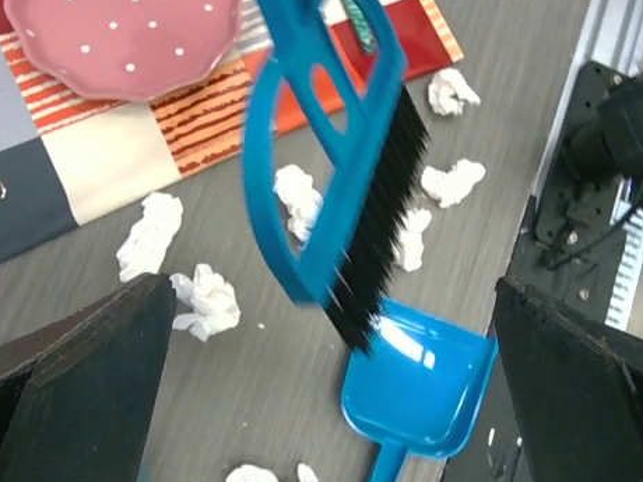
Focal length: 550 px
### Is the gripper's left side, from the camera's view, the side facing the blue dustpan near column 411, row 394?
No.

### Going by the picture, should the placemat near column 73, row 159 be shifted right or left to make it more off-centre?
Left.

